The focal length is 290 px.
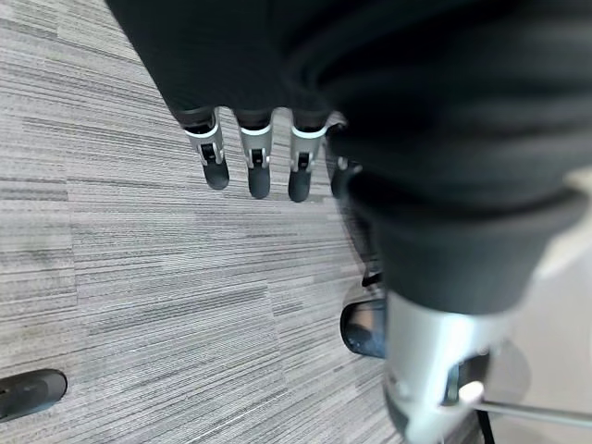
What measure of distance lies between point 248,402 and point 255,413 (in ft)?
0.103

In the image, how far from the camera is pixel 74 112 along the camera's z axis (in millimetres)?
552

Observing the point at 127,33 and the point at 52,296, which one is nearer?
the point at 127,33

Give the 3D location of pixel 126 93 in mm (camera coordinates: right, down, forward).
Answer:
(-374, -309, 619)

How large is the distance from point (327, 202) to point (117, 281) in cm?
63.1

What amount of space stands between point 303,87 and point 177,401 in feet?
2.146

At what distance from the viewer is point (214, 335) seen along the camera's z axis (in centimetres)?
63.5

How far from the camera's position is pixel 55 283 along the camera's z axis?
48.3cm

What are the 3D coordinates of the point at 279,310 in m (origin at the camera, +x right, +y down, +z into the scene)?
(-0.058, 0.187, 0.753)

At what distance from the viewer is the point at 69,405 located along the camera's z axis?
1.515 ft

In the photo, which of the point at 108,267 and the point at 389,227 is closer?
the point at 389,227

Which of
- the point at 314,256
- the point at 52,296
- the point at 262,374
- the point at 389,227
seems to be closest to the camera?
the point at 389,227

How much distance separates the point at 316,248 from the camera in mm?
883

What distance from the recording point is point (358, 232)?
1.029m

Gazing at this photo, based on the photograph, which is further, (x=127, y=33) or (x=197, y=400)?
(x=197, y=400)

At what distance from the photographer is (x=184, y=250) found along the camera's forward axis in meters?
0.630

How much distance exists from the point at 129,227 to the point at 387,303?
61.5 centimetres

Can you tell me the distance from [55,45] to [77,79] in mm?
70

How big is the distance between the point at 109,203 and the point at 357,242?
0.728 m

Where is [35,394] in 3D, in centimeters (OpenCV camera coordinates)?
(-39.4, 23.1, 42.5)

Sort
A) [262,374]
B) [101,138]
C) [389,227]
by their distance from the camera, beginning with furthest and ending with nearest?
[262,374]
[101,138]
[389,227]

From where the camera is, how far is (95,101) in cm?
57.9

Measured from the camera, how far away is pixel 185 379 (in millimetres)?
581
